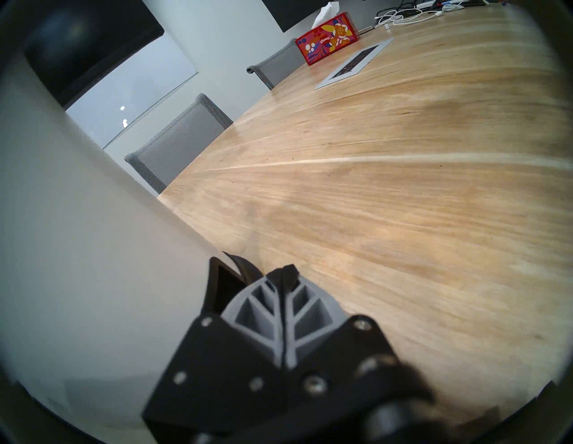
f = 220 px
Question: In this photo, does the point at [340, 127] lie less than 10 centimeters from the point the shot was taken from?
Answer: No

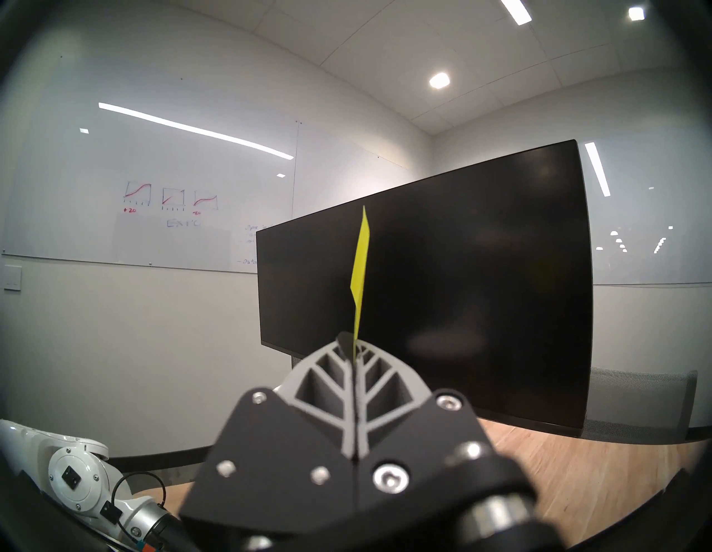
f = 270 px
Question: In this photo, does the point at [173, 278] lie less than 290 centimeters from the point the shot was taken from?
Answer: Yes

